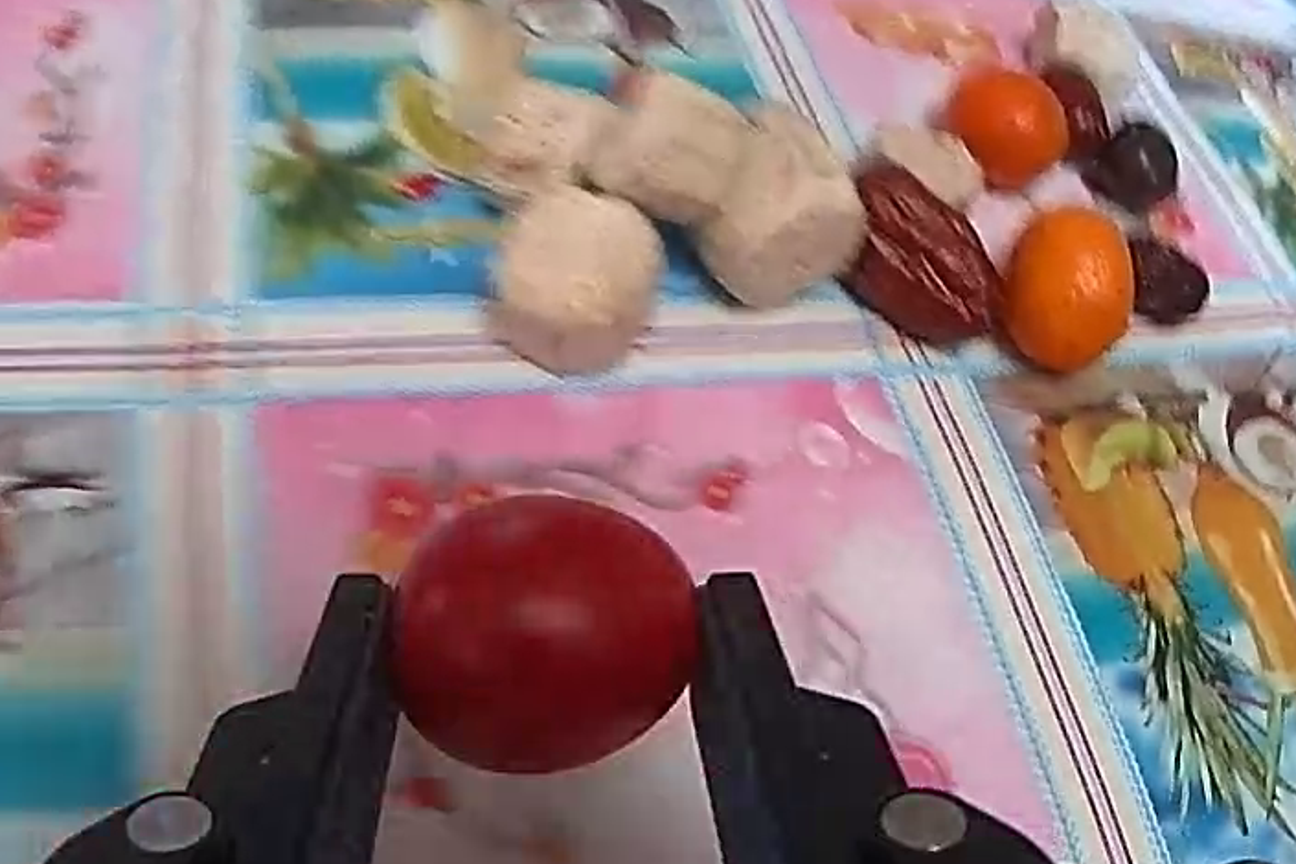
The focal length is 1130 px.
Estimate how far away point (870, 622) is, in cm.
18.7
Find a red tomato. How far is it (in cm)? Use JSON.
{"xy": [546, 618], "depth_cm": 10.5}
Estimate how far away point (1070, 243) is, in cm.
21.8
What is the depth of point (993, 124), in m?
0.261
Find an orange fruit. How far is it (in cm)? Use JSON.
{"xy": [1067, 295], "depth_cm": 21.7}
